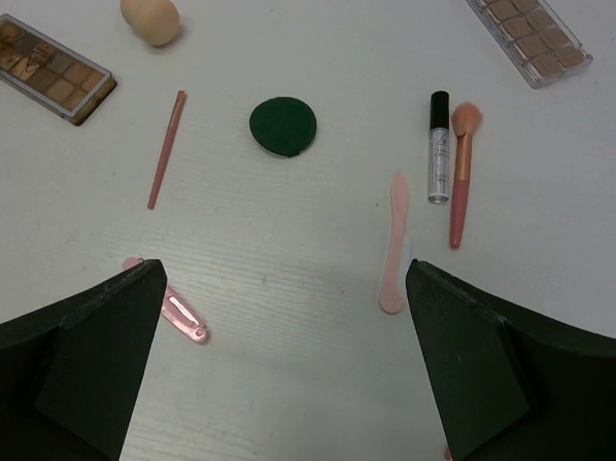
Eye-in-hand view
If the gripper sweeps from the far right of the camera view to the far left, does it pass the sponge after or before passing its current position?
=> After.
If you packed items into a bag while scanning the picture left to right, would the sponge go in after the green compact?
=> No.
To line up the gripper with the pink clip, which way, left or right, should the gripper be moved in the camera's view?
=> Left.
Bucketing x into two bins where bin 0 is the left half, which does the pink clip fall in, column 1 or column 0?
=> Column 0.
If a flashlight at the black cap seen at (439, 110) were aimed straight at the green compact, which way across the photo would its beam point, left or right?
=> Left.
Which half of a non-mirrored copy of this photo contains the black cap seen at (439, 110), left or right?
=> Right.
